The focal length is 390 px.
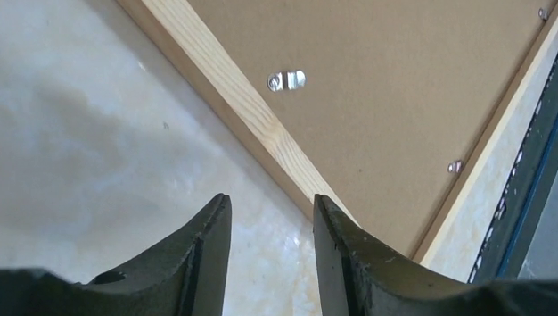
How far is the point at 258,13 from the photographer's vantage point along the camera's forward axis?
7.04 inches

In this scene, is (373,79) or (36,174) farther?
(373,79)

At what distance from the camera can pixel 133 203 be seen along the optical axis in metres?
0.165

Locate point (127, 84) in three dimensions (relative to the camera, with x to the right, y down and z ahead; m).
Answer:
(-0.062, -0.030, 0.155)

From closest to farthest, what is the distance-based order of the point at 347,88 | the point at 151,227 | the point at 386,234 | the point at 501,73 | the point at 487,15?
the point at 151,227 → the point at 347,88 → the point at 386,234 → the point at 487,15 → the point at 501,73

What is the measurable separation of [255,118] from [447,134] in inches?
7.77

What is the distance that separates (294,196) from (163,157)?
3.07 inches

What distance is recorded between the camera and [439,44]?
28.0cm

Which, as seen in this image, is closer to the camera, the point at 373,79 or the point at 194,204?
the point at 194,204

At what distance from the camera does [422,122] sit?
28.3 cm

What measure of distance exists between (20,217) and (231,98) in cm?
9.2

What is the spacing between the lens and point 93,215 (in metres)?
0.155

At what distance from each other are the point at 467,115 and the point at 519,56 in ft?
0.338

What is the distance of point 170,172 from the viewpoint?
0.173 metres

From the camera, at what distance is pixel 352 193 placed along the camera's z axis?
0.797 feet

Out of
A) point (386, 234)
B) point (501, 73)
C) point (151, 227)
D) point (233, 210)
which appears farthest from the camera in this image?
point (501, 73)

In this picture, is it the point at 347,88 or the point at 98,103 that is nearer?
the point at 98,103

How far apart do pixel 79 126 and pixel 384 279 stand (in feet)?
0.414

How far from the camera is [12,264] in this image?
0.458 feet

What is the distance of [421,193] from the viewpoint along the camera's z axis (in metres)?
0.294

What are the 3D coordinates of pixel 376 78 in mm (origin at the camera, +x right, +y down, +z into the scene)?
(61, -50, 242)

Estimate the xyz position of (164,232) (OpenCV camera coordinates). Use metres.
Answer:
(-0.053, 0.034, 0.176)

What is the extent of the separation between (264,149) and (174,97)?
4.7 centimetres
